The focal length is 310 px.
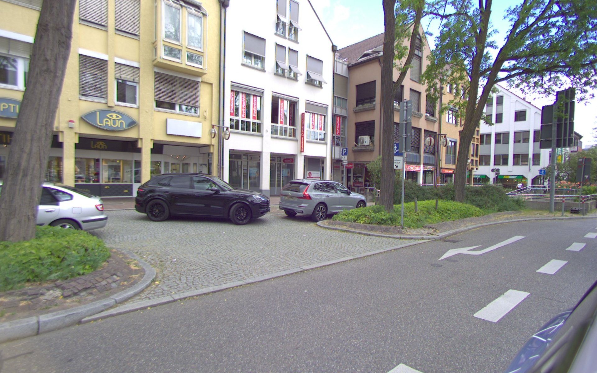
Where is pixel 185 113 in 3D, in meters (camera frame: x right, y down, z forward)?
(-6.15, -3.76, 17.35)

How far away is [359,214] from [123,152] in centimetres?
1402

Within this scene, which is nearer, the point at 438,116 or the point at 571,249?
the point at 571,249

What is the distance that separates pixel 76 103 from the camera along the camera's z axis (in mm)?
13980

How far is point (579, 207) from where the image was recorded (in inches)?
648

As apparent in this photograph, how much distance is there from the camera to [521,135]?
47.3 m

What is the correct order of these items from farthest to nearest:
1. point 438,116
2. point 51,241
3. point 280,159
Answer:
point 438,116 → point 280,159 → point 51,241

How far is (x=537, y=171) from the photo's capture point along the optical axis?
46.0m

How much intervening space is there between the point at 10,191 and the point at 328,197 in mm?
9949

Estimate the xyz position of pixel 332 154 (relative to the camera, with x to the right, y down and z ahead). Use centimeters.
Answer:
(331, -243, 2695)

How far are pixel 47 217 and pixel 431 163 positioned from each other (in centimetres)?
3125

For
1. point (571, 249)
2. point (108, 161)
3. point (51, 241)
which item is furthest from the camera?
point (108, 161)

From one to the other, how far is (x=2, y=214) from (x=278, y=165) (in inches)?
841

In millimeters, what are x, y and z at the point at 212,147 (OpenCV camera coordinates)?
(-4871, -2063, 18436)

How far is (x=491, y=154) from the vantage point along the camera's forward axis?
50.2 metres

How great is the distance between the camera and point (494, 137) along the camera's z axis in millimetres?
49697

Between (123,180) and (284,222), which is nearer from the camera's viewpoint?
(284,222)

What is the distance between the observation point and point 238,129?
64.4 ft

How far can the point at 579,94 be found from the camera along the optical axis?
46.8 ft

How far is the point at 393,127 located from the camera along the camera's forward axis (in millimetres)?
10932

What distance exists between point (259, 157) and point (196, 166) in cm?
422

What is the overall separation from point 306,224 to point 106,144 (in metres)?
12.5

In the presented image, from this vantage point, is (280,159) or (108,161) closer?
(108,161)
